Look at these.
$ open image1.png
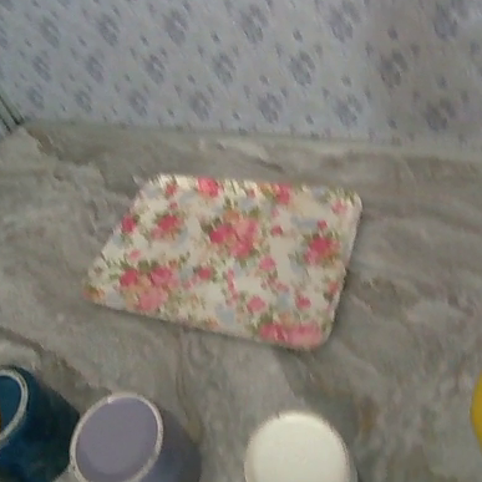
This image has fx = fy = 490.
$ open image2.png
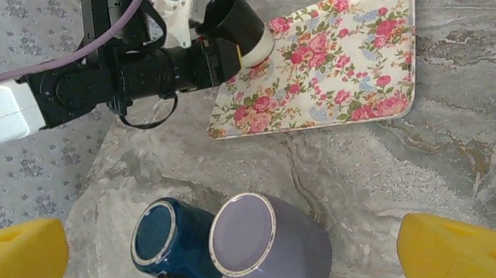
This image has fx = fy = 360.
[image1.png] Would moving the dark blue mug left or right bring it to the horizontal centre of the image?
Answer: right
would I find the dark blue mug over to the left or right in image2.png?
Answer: left
